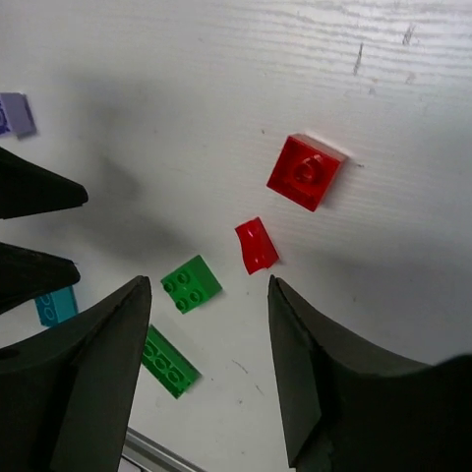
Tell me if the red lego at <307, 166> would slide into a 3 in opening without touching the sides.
Yes.
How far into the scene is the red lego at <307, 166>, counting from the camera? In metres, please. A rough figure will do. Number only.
0.21
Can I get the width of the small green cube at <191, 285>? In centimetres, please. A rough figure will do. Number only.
3
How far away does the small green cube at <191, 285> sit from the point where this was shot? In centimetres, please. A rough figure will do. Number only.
28
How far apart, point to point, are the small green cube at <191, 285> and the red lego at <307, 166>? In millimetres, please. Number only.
122
